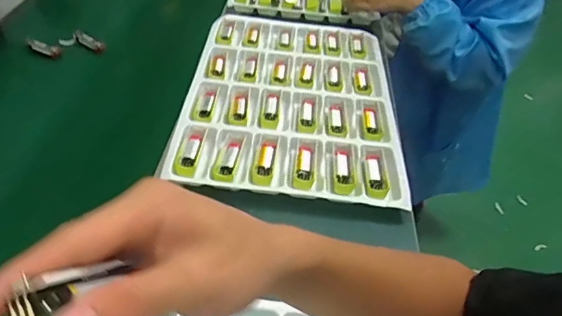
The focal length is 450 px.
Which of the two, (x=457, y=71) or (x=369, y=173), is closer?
(x=369, y=173)

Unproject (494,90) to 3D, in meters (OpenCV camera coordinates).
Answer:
(0.450, -0.142, 0.973)

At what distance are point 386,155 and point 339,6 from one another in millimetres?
414

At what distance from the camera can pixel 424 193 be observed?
1.436m

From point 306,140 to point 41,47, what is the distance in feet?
1.600

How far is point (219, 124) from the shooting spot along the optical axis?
0.628 meters

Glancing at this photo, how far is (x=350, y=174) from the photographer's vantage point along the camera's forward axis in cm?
58.3

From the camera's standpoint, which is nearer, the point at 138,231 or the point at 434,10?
the point at 138,231

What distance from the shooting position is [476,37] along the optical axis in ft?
2.720

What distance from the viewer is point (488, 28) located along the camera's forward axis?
83.9 centimetres

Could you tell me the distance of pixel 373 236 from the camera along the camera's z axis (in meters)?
0.577

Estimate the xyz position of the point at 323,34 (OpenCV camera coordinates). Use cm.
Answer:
(7.9, -23.0, 84.6)

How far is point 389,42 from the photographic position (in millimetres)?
1094

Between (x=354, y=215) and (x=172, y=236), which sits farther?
(x=354, y=215)

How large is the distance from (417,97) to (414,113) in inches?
2.63

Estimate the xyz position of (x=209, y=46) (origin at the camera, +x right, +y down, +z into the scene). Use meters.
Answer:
(-0.125, -0.195, 0.780)

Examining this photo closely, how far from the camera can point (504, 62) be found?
86.9 cm

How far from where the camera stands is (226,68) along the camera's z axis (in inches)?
28.95

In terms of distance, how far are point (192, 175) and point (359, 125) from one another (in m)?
0.259

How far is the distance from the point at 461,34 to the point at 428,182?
0.615 meters

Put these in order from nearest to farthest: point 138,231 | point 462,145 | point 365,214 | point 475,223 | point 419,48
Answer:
point 138,231
point 365,214
point 419,48
point 462,145
point 475,223

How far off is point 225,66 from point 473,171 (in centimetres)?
91.6

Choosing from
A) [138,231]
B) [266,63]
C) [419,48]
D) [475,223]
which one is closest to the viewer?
[138,231]
